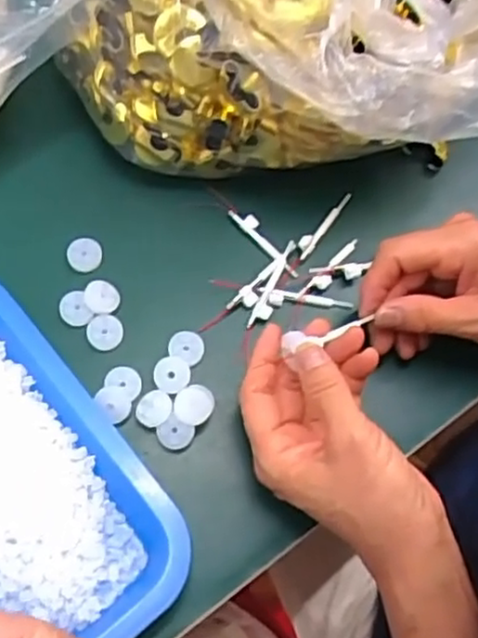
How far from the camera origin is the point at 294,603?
1.799ft

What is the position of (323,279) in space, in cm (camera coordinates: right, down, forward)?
(5.1, -2.4, 43.1)

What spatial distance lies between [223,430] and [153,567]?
84 mm

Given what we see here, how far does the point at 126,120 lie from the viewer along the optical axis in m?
0.42

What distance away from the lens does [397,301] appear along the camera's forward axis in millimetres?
388

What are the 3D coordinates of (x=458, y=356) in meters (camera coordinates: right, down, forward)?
(0.130, 0.022, 0.425)

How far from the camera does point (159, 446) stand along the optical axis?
38.8 cm

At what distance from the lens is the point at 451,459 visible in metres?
0.49

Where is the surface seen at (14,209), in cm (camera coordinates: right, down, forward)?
(-14.5, -7.0, 44.2)

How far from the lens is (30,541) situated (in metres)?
0.35

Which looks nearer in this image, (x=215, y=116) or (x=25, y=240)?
(x=215, y=116)

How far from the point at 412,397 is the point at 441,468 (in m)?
0.09

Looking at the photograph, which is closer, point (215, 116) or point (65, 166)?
point (215, 116)

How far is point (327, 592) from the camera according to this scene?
1.727 feet

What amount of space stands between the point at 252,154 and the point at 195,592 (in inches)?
9.80

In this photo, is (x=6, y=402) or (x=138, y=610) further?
(x=6, y=402)

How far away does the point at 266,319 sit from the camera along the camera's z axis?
16.59 inches

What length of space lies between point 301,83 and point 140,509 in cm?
23.8

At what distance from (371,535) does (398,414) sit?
11.4 cm

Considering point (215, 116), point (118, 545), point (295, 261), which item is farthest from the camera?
point (295, 261)

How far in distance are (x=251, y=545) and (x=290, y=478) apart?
6.3 centimetres

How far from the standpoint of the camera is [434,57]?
0.38m

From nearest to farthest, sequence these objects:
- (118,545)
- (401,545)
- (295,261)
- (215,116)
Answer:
(401,545)
(118,545)
(215,116)
(295,261)
